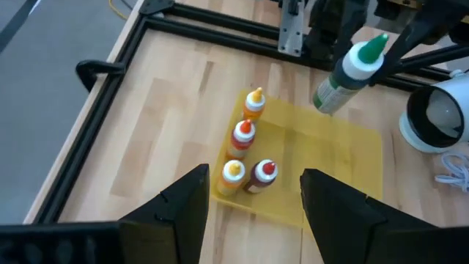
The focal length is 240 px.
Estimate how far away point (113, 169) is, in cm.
37.2
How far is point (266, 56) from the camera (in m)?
0.513
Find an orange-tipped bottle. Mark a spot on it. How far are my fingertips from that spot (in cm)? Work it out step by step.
Where the fingertips would meet: at (258, 175), depth: about 11.0 cm
Orange-tipped bottle: at (243, 133), depth: about 32.3 cm
Forward = object depth - fingertip depth = 32.3 - 11.0 = 21.3 cm
Right of the fingertips: about -0.1 cm
Down from the fingertips: about -2.1 cm
Straight-line distance = sqrt(forward^2 + right^2 + down^2) = sqrt(21.3^2 + (-0.1)^2 + (-2.1)^2) = 21.4 cm
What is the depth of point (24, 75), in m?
1.321
